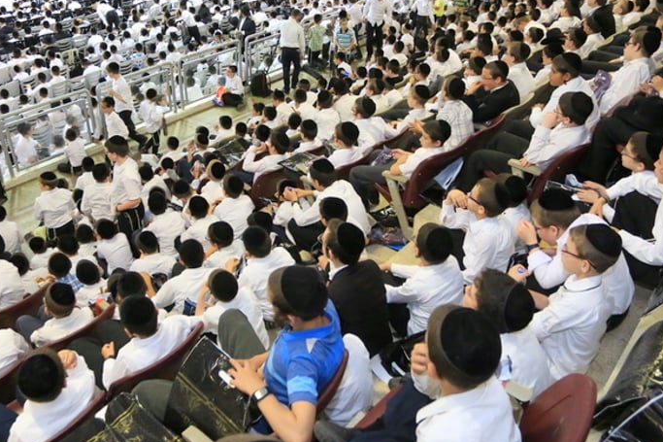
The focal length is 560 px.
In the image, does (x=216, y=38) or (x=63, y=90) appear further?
(x=216, y=38)

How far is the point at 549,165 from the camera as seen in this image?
12.7ft

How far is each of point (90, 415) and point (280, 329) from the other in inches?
55.3

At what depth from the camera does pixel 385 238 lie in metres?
4.19

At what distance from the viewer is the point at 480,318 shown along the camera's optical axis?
5.94ft

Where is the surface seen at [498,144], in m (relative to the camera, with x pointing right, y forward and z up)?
(1.41, 4.83, 0.66)

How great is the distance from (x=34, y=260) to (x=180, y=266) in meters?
1.67

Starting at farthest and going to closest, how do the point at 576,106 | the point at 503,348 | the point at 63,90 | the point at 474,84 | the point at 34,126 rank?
1. the point at 63,90
2. the point at 34,126
3. the point at 474,84
4. the point at 576,106
5. the point at 503,348

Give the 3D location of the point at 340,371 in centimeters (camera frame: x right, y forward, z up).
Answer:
(3, 226, -59)

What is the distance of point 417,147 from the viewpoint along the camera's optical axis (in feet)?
17.5

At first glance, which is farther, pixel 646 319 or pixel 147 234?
pixel 147 234

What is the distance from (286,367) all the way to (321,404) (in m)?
0.19

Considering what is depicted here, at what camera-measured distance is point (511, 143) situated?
15.5 feet

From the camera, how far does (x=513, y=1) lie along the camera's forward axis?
944cm

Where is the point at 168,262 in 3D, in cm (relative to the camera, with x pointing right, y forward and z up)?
(-127, 432, -32)

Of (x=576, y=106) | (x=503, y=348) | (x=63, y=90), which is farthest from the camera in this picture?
(x=63, y=90)

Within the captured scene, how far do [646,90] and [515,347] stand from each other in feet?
10.5

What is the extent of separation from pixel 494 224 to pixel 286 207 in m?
1.88

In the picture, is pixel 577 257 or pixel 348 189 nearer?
pixel 577 257

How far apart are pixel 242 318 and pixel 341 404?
62cm

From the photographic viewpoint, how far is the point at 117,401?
7.85ft

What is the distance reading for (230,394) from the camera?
2.23m

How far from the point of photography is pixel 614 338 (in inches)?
126
